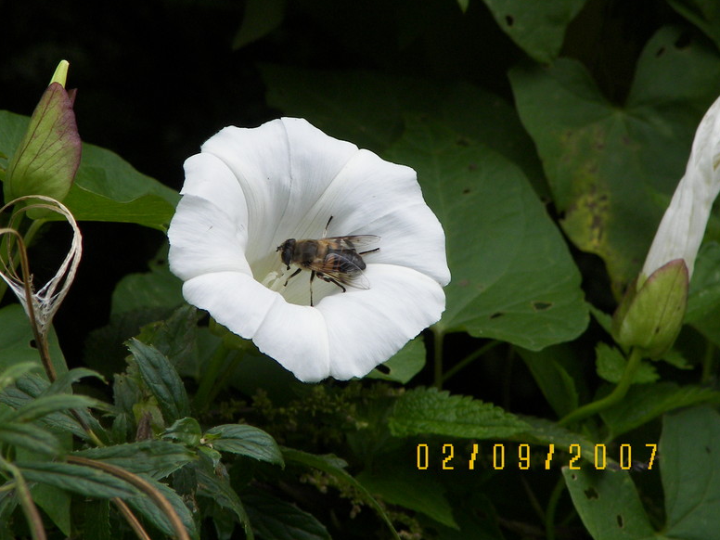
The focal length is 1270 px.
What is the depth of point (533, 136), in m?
0.295
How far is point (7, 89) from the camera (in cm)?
35.7
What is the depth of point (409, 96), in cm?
30.5
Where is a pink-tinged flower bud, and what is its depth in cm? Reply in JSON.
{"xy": [684, 228], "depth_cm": 24.3}
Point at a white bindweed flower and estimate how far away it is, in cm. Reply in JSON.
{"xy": [302, 207], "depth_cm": 23.0}
